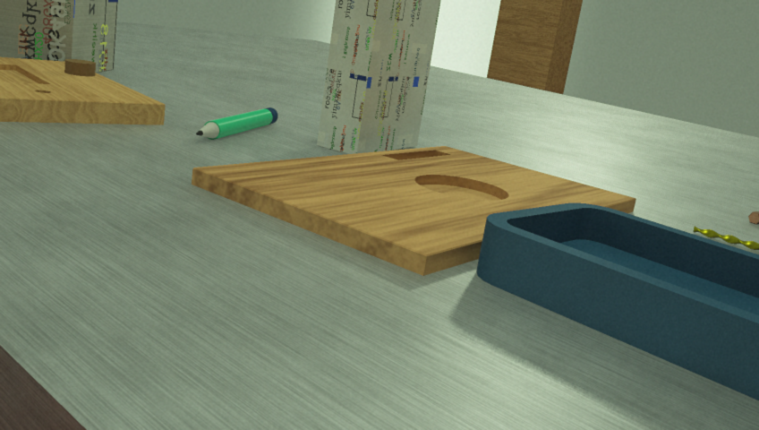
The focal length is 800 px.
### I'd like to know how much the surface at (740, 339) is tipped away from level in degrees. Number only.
90

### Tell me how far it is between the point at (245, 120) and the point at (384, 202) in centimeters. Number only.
18.0

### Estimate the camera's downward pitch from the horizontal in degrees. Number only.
15

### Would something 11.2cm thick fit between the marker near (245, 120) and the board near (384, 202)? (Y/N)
N

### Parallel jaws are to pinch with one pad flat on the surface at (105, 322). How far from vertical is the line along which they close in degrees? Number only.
0

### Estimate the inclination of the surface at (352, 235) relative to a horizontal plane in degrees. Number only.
90

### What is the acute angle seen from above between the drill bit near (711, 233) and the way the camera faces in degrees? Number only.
56

